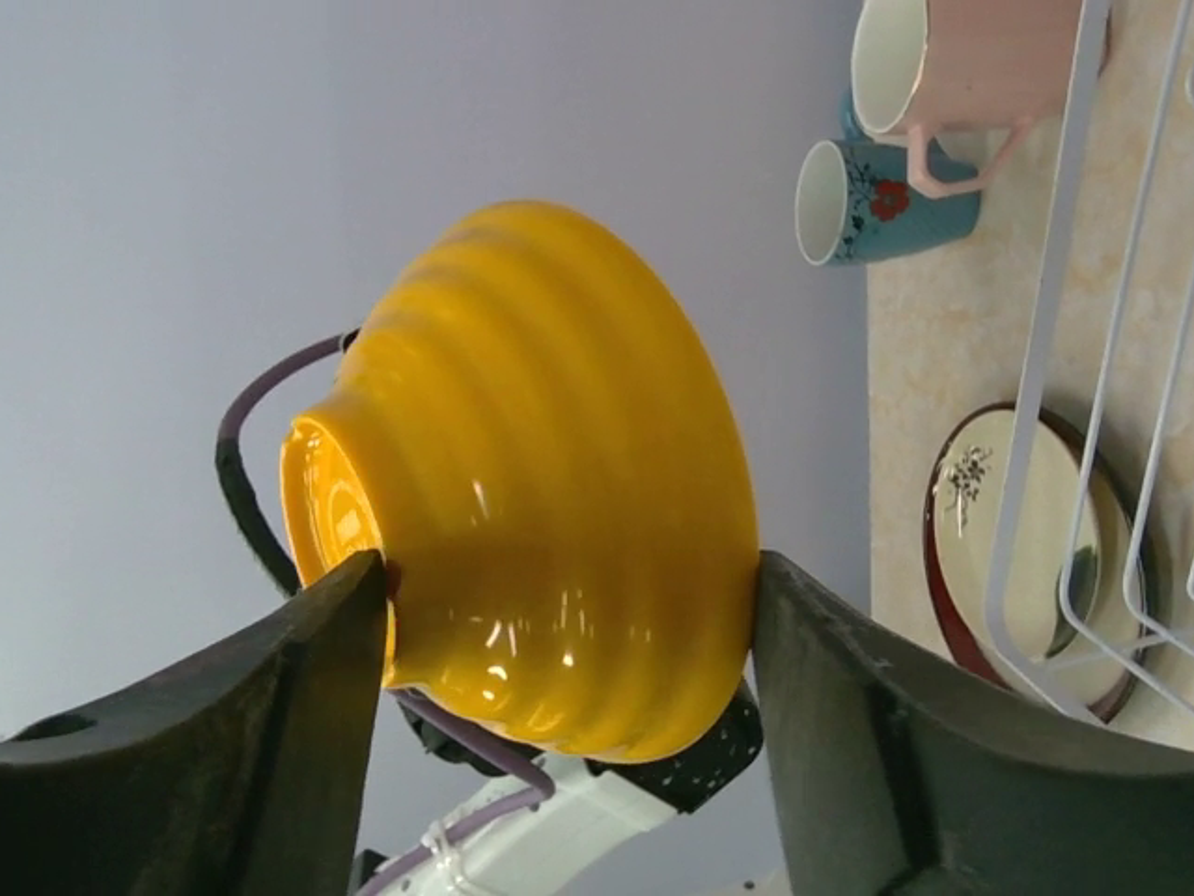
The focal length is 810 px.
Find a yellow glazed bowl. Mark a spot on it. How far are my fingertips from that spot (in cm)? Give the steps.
Where the fingertips would meet: at (574, 564), depth ≈ 14.9 cm
Yellow glazed bowl: at (515, 452), depth ≈ 13.3 cm
Forward = object depth - fingertip depth = 13.3 - 14.9 = -1.6 cm
Right of the fingertips ≈ -0.9 cm
Down from the fingertips ≈ -2.1 cm
Distance = √(forward² + right² + down²) = √((-1.6)² + (-0.9)² + (-2.1)²) = 2.8 cm
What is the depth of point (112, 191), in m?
0.666
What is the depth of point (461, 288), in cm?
14.5
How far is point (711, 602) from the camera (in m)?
0.137
